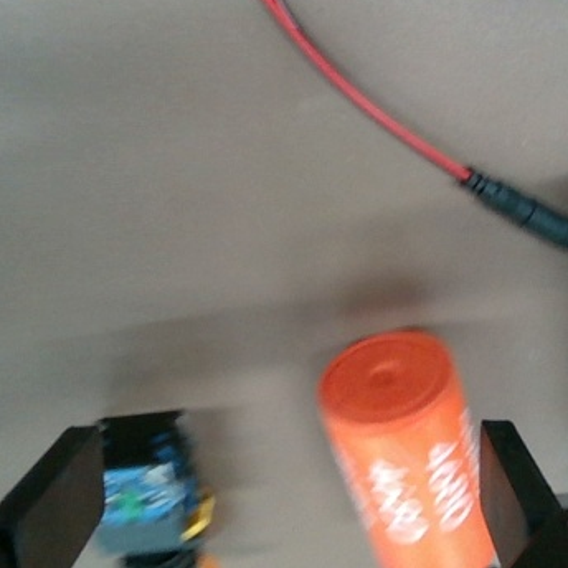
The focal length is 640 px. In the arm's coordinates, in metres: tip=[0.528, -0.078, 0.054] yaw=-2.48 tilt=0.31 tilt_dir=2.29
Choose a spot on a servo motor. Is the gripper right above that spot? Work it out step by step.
Servo motor: pixel (151, 499)
Spot straight below the gripper: (301, 301)
Offset right in the picture ≈ -0.054 m
Offset up in the picture ≈ -0.062 m
Picture right, in the arm's axes = (cos(yaw), sin(yaw)) = (cos(-2.48), sin(-2.48)) = (-0.789, -0.614)
Picture up, in the arm's axes = (-sin(yaw), cos(yaw)) = (0.614, -0.789)
Move = offset right × picture right + offset up × picture up = -0.054 × (-0.789, -0.614) + (-0.062) × (0.614, -0.789) = (0.005, 0.082) m
Target = tip + move = (0.528, -0.078) + (0.005, 0.082) = (0.533, 0.004) m
Length of the move = √(0.005² + 0.082²) = 0.082 m
Lined up (within 0.02 m)? 0.082 ≥ 0.02, so no
